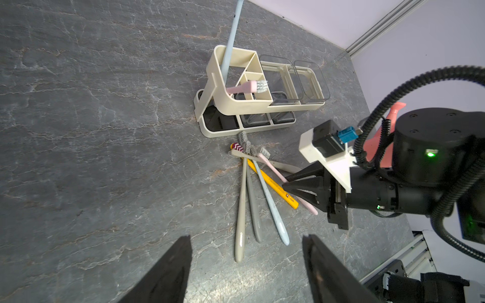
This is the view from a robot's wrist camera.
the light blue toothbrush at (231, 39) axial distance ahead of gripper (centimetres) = 18.9
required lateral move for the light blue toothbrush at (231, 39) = left
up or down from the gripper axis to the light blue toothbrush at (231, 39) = up
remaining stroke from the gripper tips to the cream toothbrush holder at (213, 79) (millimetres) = 175
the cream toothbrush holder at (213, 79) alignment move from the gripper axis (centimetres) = left: 4.1 and up: 6.4
